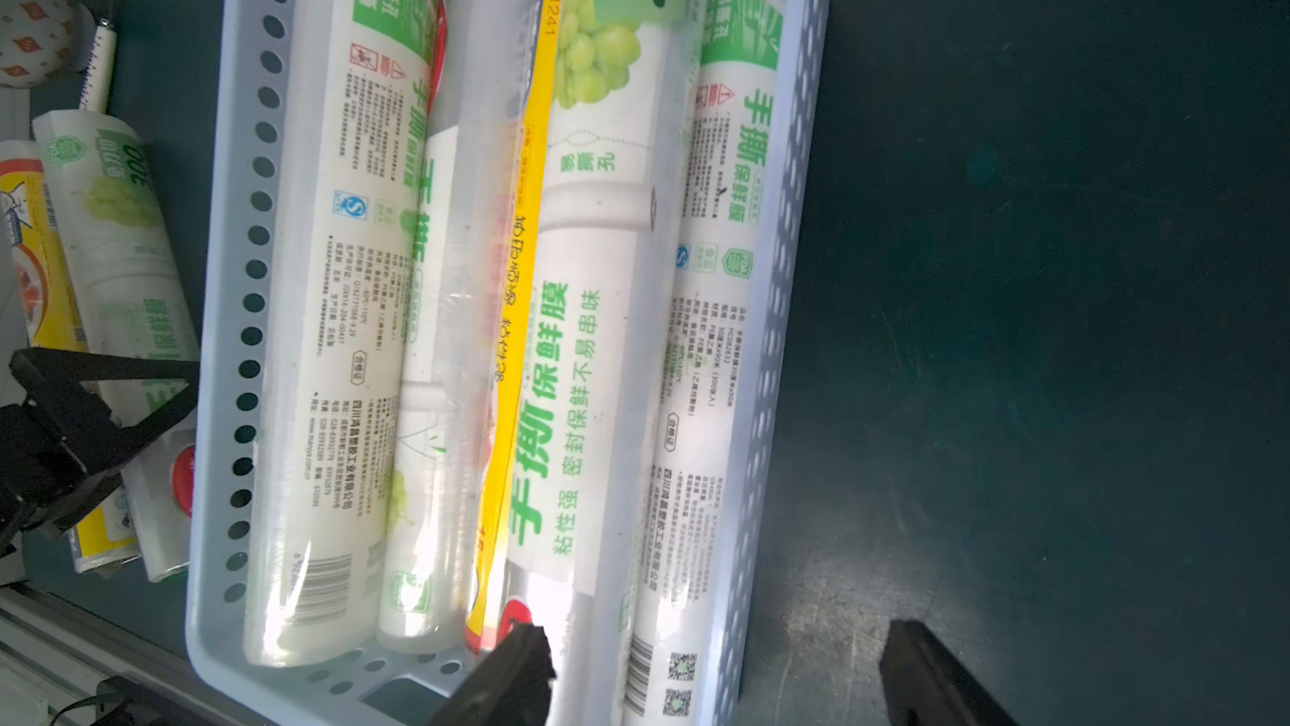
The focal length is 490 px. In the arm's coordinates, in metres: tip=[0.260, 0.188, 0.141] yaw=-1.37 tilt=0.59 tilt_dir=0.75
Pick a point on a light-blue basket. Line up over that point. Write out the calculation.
Light-blue basket: pixel (309, 700)
Going straight down, the gripper lands at: (809, 513)
Offset right in the picture ≈ -0.198 m
Offset up in the picture ≈ -0.074 m
Picture right, in the arm's axes = (cos(yaw), sin(yaw)) = (cos(-1.37), sin(-1.37)) = (0.199, -0.980)
Picture up, in the arm's axes = (-sin(yaw), cos(yaw)) = (0.980, 0.199)
Move = offset right × picture right + offset up × picture up = -0.198 × (0.199, -0.980) + (-0.074) × (0.980, 0.199) = (-0.112, 0.179) m
New position = tip + move = (0.260, 0.188) + (-0.112, 0.179) = (0.148, 0.367) m
Distance to move = √((-0.112)² + 0.179²) = 0.211 m
Lined up to begin with (within 0.02 m)? 0.211 ≥ 0.02, so no
